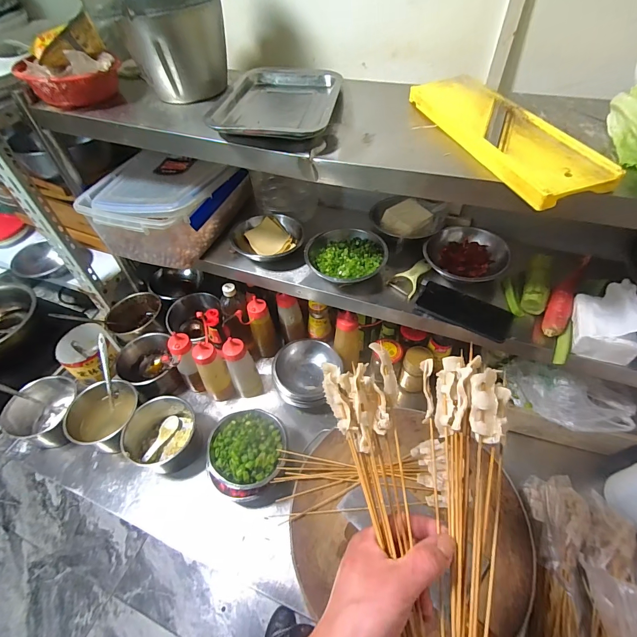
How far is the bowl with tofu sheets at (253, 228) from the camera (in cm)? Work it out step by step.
Opposite edges: (230, 242), (303, 235)
Physical span ≈ 16.7 cm
Span in the image = √((303 − 230)² + (242 − 235)²) = 73 px
Focal length ≈ 340 px
Depth = focal length × physical span / span in the image = 340 × 16.7 / 73 = 77.8 cm
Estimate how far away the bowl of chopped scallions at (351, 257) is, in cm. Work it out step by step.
Opposite edges: (304, 257), (387, 257)
Physical span ≈ 17.4 cm
Span in the image = 387 − 304 = 83 px
Depth = focal length × physical span / span in the image = 340 × 17.4 / 83 = 71.3 cm
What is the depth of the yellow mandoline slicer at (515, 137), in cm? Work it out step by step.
Opposite edges: (419, 84), (604, 193)
Physical span ≈ 30.2 cm
Span in the image = √((604 − 419)² + (193 − 84)²) = 215 px
Depth = focal length × physical span / span in the image = 340 × 30.2 / 215 = 47.8 cm
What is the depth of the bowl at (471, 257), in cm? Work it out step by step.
Opposite edges: (422, 253), (509, 253)
Physical span ≈ 17.6 cm
Span in the image = 509 − 422 = 87 px
Depth = focal length × physical span / span in the image = 340 × 17.6 / 87 = 68.8 cm
